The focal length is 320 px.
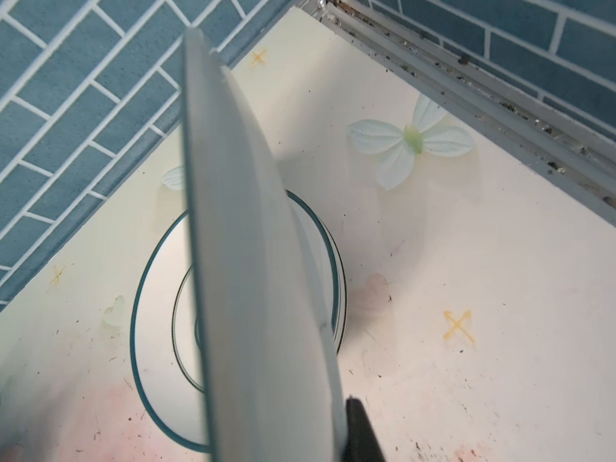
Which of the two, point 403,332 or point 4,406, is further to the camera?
point 4,406

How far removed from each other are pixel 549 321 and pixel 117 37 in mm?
487

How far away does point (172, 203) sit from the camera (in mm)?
393

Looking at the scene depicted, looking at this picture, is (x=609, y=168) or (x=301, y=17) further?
(x=301, y=17)

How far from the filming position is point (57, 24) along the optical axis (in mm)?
340

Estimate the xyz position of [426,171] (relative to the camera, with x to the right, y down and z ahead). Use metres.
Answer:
(0.103, -0.048, 0.271)

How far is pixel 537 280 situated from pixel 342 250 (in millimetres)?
145

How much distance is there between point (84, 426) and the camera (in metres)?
0.340

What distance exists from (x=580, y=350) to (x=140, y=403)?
0.372 metres

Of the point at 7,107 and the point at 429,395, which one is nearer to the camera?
the point at 429,395

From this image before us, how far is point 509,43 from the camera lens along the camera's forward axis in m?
0.278

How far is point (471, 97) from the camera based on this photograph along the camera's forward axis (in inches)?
12.06

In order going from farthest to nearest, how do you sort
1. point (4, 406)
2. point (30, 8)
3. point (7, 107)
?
point (4, 406) → point (7, 107) → point (30, 8)

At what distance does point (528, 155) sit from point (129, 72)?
0.442 m

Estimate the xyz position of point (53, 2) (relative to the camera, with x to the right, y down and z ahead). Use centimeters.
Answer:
(-24.8, -21.0, 32.8)

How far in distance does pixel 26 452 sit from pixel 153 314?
0.246 metres

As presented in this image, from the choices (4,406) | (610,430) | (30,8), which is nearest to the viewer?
(610,430)

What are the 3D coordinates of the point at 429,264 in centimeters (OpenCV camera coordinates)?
(9.7, 2.5, 24.6)

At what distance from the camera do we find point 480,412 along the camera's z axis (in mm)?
203

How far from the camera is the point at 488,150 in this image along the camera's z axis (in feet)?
0.838

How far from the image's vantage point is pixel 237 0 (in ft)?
1.365

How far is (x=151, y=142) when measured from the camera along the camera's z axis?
18.60 inches

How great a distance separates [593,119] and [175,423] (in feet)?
1.334
